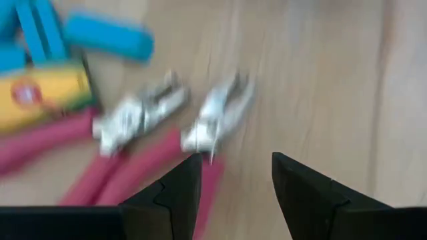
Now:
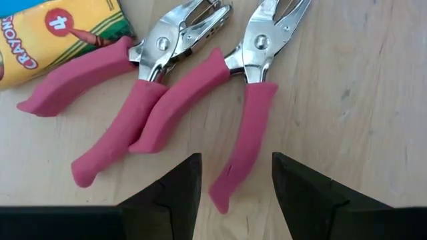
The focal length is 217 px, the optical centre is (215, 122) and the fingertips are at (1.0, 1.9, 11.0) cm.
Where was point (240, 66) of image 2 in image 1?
[194, 148]
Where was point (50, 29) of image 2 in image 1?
[16, 98]
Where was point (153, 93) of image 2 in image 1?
[111, 164]
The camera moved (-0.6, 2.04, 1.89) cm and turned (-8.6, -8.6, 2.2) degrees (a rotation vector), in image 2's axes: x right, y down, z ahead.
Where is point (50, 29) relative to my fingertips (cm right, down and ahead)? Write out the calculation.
Match in image 1: (16, 98)
Lens distortion: small
Corrected for the turn = (16, 98) rotated by (8.6, 8.6, -2.2) degrees = (64, 75)
Shift in y = 75 − 29 = 46 px
Pixels from centre = 75 − 122 = -47 px
Depth = (focal length × move down − pixels from centre × move ahead) ÷ shift = (217 × 2.04 − (-47) × 1.89) ÷ 46 = (442.68 − (-88.83)) ÷ 46 = 531.51 ÷ 46 = 11.6 cm
Right of the camera ≈ -9.0 cm
Down from the camera ≈ -5.0 cm
From the fingertips = (right, down, depth) − fingertips = (-9.0, -5.0, 11.6) − (1.0, 1.9, 11.0) = (-10.0, -6.9, 0.6) cm
Between the fingers? no
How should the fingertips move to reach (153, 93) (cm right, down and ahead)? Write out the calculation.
Match in image 1: (111, 164)
Lens distortion: small
Corrected for the turn = (111, 164) rotated by (8.6, 8.6, -2.2) degrees = (151, 133)
Shift in y = 133 − 93 = 40 px
Pixels from centre = 133 − 122 = 11 px
Depth = (focal length × move down − pixels from centre × move ahead) ÷ shift = (217 × 2.04 − 11 × 1.89) ÷ 40 = (442.68 − 20.79) ÷ 40 = 421.89 ÷ 40 = 10.5 cm
Right of the camera = (x − centre x) × depth ÷ focal length = (153 − 215) × 10.5 ÷ 217 = -3.0 cm
Down from the camera = (y − centre y) × depth ÷ focal length = (93 − 122) × 10.5 ÷ 217 = -1.4 cm
From the fingertips = (right, down, depth) − fingertips = (-3.0, -1.4, 10.5) − (1.0, 1.9, 11.0) = (-4.0, -3.3, -0.5) cm
Between the fingers? no
